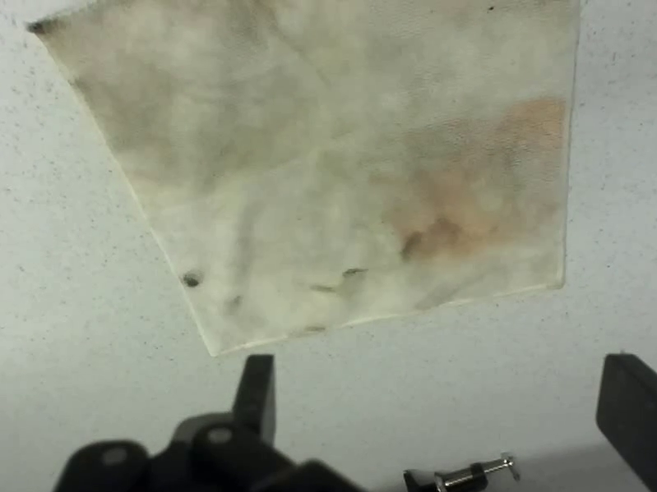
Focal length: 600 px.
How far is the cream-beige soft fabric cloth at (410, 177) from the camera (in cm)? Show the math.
Actual size: about 29.6 cm
Edges: (127, 177), (566, 177)
Size in the image = 566 - 127 = 439 px
Depth = focal length * actual size / size in the image = 600 * 29.6 / 439 = 40.5 cm
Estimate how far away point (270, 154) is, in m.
0.39
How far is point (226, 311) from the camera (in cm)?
48.5
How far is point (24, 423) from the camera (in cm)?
57.6
